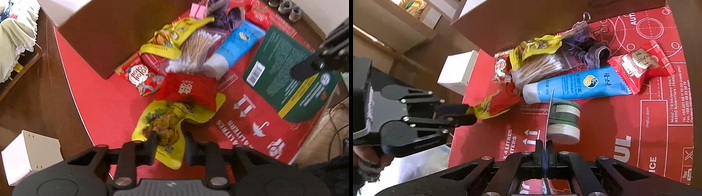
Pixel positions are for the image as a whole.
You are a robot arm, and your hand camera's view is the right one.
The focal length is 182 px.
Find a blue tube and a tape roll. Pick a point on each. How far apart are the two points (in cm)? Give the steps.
Blue tube: at (576, 85), depth ≈ 21.4 cm
Tape roll: at (565, 123), depth ≈ 14.0 cm
Gap in the image plane ≈ 4.2 cm
Depth gap = 21.4 - 14.0 = 7.4 cm
Total distance = √(gap in the image plane² + depth gap²) = √(4.2² + 7.4²) = 8.5 cm
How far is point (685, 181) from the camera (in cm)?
13.1
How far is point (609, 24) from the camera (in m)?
0.242
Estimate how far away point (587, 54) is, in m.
0.208
